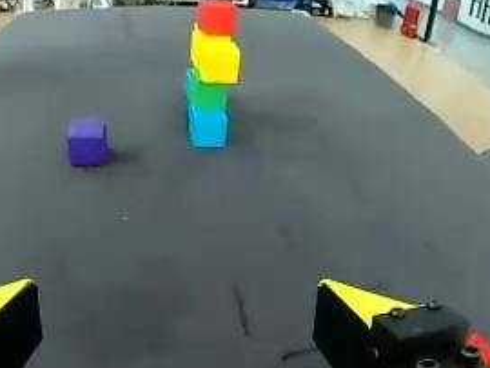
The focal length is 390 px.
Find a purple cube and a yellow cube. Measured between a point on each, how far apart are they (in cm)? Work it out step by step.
Purple cube: at (89, 151), depth ~ 30.9 cm
Yellow cube: at (213, 51), depth ~ 31.5 cm
Difference in the image plane ~ 13.2 cm
Depth difference = 31.5 - 30.9 = 0.6 cm
Straight-line distance = sqrt(difference in the image plane**2 + depth difference**2) = sqrt(13.2**2 + 0.6**2) = 13.2 cm
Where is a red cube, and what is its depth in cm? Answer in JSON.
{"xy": [218, 15], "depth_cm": 34.0}
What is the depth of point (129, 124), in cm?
38.0
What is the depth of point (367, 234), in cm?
26.2
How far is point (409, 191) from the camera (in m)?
0.308
